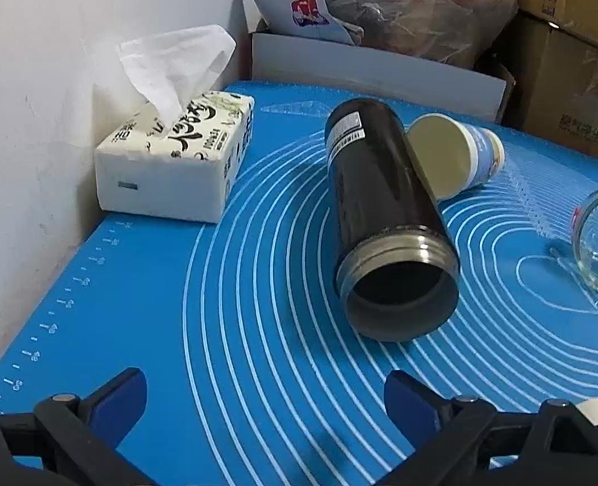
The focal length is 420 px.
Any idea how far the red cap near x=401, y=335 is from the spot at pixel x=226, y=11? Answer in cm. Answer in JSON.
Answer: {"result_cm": null}
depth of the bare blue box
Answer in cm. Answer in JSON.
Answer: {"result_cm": null}
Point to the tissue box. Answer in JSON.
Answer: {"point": [177, 162]}
